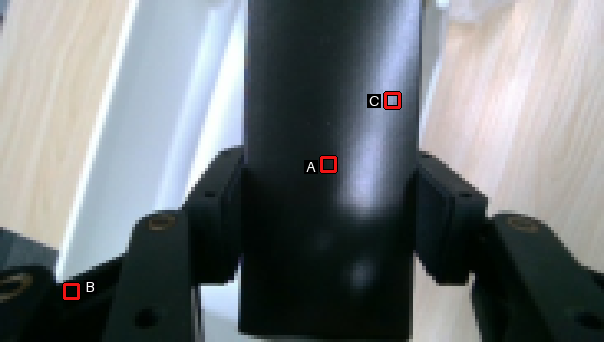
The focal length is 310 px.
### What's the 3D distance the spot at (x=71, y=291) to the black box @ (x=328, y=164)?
roughly 69 millimeters

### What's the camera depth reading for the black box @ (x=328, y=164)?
I'd say 93 millimeters.

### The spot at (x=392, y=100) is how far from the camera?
I'd say 92 millimeters.

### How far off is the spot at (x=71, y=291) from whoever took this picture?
Around 64 millimeters.

